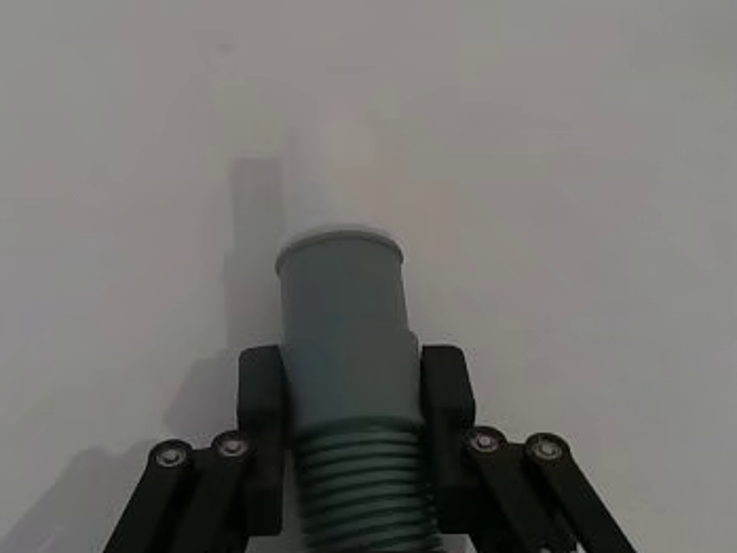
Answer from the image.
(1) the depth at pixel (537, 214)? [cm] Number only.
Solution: 20
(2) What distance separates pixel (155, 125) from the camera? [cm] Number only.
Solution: 19
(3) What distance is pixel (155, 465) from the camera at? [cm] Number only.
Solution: 14
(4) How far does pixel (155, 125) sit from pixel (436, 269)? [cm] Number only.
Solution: 7
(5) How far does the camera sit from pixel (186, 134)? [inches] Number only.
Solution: 7
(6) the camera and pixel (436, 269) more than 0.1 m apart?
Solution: yes
